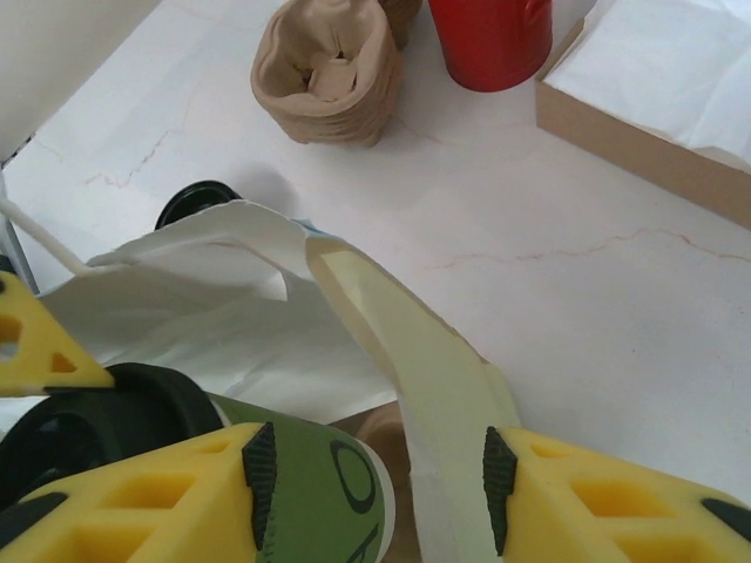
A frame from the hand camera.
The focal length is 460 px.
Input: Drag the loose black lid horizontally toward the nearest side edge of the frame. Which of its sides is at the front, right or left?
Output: left
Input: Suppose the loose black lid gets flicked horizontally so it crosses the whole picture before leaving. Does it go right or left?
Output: right
